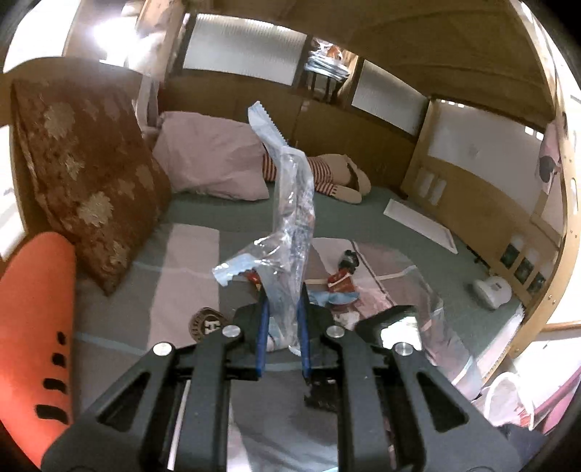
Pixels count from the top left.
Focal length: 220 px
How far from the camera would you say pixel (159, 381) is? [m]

It's about 0.05 meters away.

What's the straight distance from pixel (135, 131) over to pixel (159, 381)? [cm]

My estimate is 66 centimeters.

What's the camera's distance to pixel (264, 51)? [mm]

Looks like 1032 millimeters.

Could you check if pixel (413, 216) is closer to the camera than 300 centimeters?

Yes.

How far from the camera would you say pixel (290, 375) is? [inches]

12 inches.

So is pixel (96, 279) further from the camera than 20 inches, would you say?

No.

